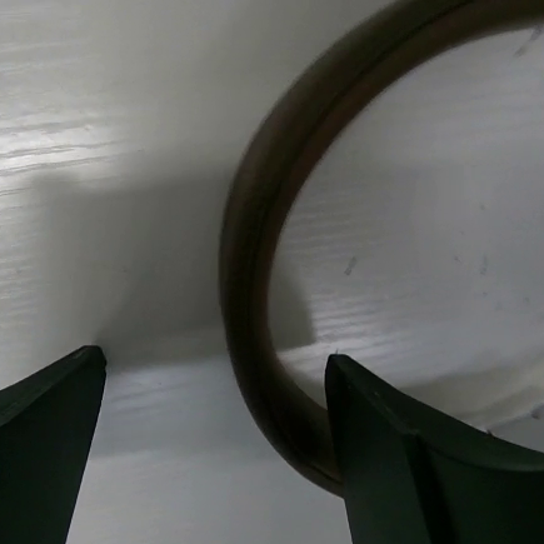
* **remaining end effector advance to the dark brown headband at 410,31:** 1 in
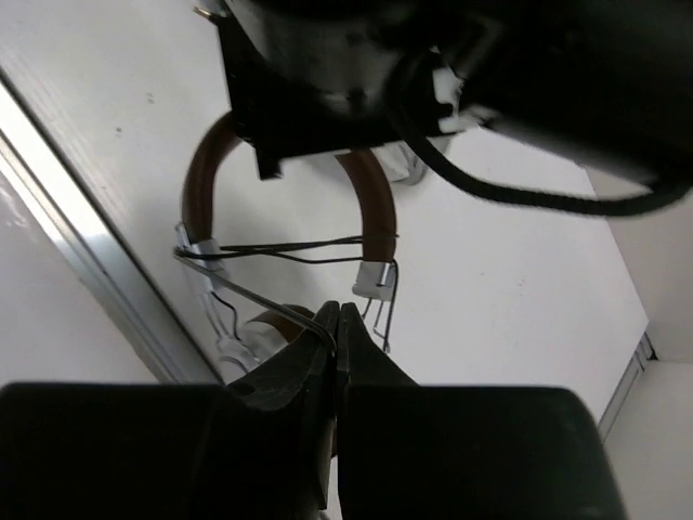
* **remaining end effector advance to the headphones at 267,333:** 2 in
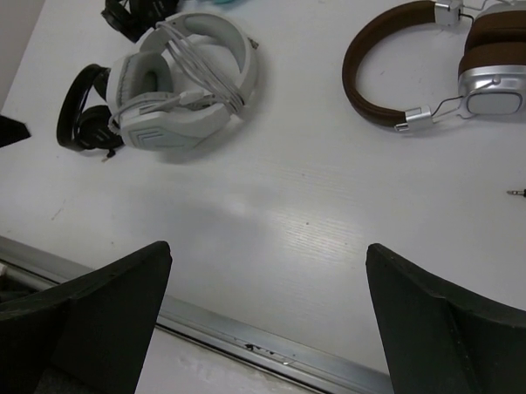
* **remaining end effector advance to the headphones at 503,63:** 9 in
